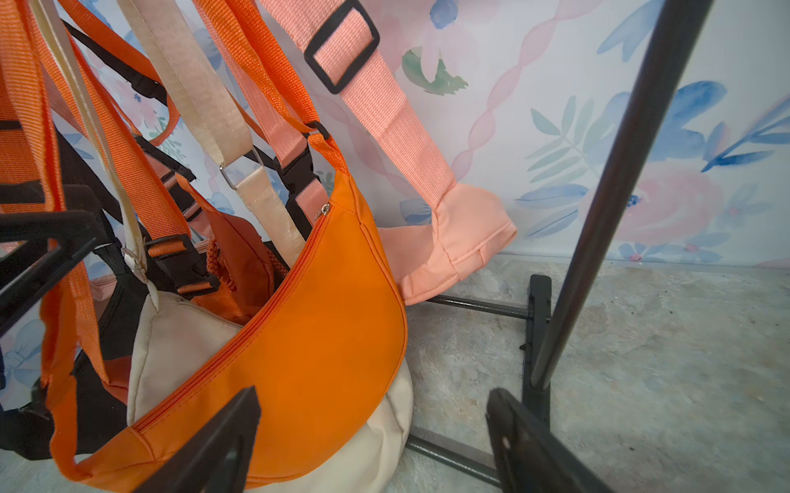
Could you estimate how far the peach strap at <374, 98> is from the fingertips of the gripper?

Estimated at 0.171 meters.

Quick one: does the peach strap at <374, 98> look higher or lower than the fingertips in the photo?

In the photo, the peach strap at <374, 98> appears higher than the fingertips.

